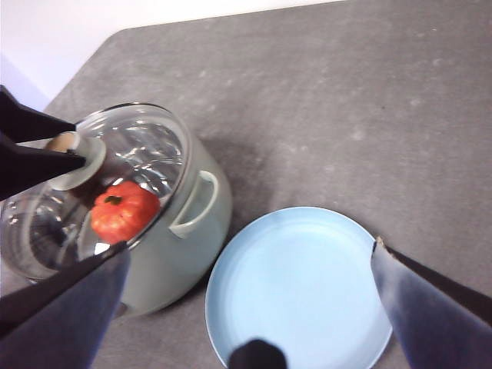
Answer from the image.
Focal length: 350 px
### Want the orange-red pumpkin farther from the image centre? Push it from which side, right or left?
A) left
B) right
B

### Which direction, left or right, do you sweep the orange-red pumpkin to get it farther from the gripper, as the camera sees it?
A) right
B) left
B

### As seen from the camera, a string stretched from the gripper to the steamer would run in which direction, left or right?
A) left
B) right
A

